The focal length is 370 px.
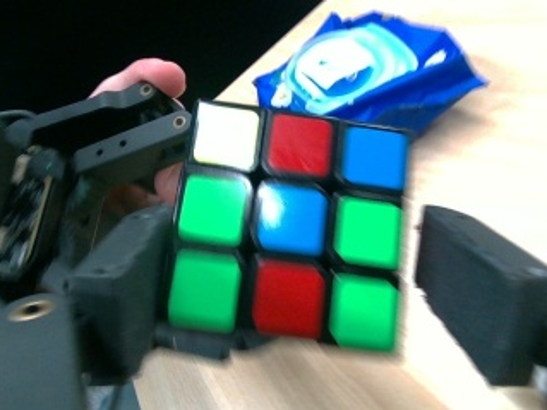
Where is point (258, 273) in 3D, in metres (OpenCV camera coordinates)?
(-0.004, 0.018, 0.098)

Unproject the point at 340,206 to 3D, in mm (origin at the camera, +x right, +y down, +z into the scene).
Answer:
(18, 0, 101)

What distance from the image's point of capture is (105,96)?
143 millimetres

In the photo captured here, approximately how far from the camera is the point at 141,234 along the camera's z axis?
78 mm

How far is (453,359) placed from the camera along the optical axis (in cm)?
17.1

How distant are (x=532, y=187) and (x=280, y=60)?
13.49 inches

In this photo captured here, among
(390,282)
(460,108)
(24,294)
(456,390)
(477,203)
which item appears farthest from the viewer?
(460,108)

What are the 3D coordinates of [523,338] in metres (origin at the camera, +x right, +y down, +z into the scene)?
(0.044, 0.024, 0.067)

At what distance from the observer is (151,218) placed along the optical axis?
0.277 feet

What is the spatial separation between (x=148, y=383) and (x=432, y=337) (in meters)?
0.186

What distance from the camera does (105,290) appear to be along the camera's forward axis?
2.45 inches

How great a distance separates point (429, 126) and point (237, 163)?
213 millimetres

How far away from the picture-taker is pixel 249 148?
0.103 meters

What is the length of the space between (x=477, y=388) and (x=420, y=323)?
36 millimetres

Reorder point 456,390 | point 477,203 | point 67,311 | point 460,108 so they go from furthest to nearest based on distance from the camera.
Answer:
point 460,108
point 477,203
point 456,390
point 67,311

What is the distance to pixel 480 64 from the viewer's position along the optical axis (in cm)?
28.4

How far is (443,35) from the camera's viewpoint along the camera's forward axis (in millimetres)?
260

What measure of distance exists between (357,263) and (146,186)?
0.119 m

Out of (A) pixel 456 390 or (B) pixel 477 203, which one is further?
(B) pixel 477 203

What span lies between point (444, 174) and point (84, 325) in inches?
8.98

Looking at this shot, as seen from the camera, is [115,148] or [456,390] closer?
[115,148]

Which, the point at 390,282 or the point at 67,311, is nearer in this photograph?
the point at 67,311

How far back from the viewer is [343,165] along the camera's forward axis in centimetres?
10.2
